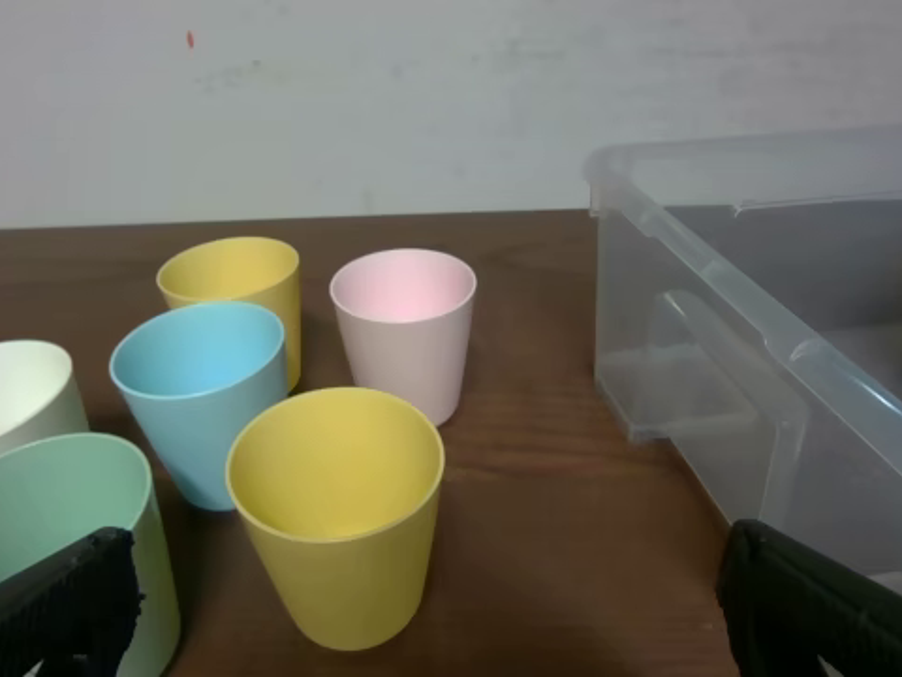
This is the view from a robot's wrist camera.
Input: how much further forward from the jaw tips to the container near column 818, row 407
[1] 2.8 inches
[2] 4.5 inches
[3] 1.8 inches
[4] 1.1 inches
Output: [1] 2.8 inches
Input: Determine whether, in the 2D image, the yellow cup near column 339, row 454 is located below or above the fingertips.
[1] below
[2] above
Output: [2] above
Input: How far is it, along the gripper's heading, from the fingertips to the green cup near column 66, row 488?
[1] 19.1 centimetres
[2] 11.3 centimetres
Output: [2] 11.3 centimetres
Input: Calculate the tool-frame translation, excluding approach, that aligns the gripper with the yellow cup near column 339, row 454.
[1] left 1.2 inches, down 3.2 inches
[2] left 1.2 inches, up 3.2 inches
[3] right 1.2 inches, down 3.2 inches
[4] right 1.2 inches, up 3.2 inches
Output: [1] left 1.2 inches, down 3.2 inches
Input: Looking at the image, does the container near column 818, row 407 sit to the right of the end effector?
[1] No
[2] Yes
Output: [2] Yes
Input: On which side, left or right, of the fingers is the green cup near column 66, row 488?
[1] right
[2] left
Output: [2] left
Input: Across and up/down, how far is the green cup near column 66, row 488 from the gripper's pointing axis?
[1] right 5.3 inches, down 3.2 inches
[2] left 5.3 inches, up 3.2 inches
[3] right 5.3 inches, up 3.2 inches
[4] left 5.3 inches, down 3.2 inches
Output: [4] left 5.3 inches, down 3.2 inches
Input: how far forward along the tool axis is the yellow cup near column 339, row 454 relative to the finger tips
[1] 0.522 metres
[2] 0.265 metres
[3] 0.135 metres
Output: [3] 0.135 metres
